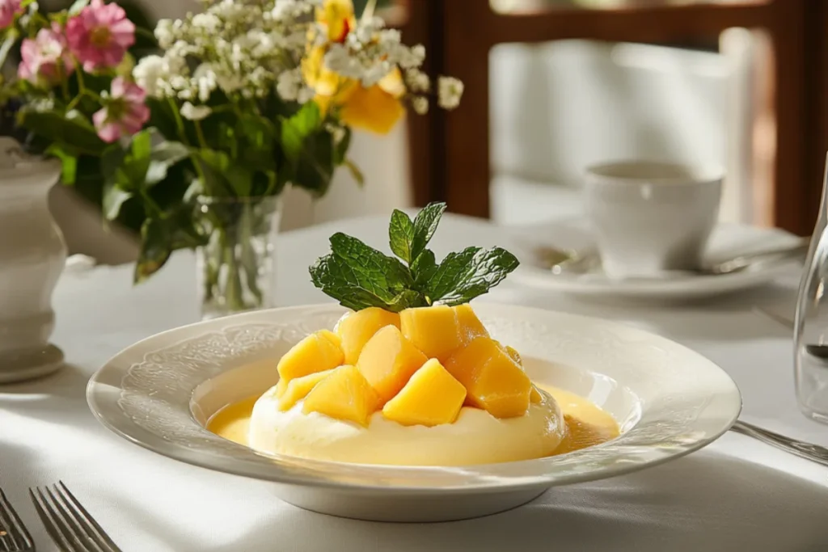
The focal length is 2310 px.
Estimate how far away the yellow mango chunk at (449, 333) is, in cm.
97.9
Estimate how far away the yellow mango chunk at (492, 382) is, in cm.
97.2
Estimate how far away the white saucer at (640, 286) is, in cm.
125.4
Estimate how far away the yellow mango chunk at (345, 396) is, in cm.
96.1
